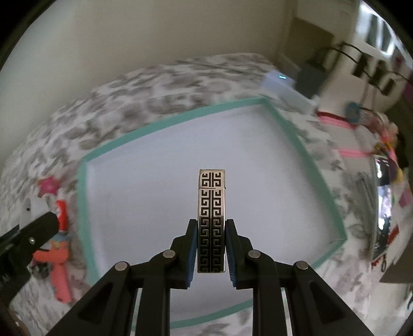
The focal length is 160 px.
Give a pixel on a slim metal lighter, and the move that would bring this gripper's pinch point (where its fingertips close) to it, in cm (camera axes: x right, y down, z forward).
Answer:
(211,206), offset (0.1, -1.9, -1.7)

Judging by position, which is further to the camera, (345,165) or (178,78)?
(178,78)

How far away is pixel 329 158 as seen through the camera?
199mm

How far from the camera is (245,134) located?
209 millimetres

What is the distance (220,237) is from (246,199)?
0.261 feet

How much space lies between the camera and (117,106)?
0.819ft

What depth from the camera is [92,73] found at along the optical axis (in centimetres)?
28.3

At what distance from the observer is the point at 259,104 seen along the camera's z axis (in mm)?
211

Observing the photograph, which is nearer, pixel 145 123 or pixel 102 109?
pixel 145 123

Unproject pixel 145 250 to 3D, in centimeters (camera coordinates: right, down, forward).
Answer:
(-7.0, 7.5, 15.5)

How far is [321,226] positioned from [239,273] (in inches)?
6.11

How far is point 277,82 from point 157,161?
0.826 ft

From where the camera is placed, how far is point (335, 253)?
145 millimetres

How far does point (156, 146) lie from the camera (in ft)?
0.67

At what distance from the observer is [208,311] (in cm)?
12.8

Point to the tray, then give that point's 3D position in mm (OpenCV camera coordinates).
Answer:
(144,191), at (-78, 11, 180)

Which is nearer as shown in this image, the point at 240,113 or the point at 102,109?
the point at 240,113

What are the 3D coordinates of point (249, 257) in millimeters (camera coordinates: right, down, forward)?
(21, 39, 75)

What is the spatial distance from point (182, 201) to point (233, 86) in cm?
23.1

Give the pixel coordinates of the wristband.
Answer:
(33,209)
